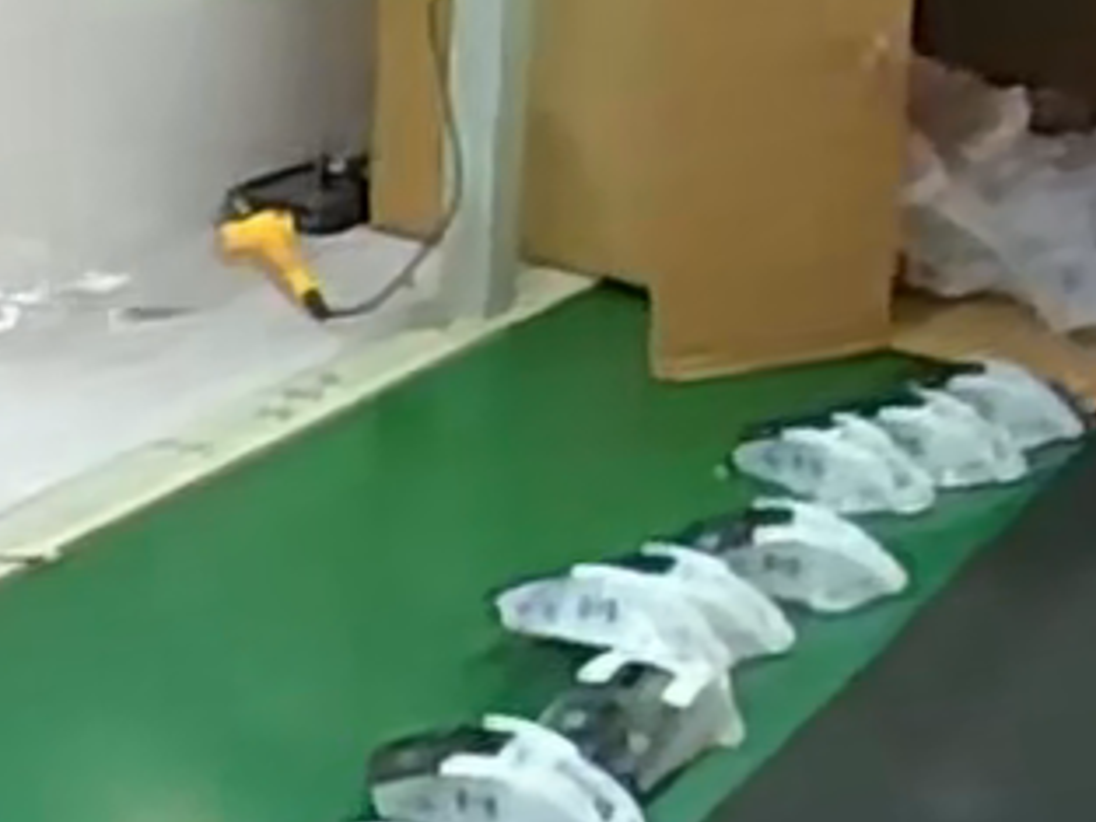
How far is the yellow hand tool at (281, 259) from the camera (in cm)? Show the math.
Opposite edges: (219, 227), (331, 310)
Real size parallel to the image plane ~ 9.6 cm
Size in the image = sqrt((331 - 219)**2 + (310 - 227)**2) = 139 px
Focal length ~ 2410 px
Depth = focal length * real size / size in the image = 2410 * 9.6 / 139 = 166.4 cm
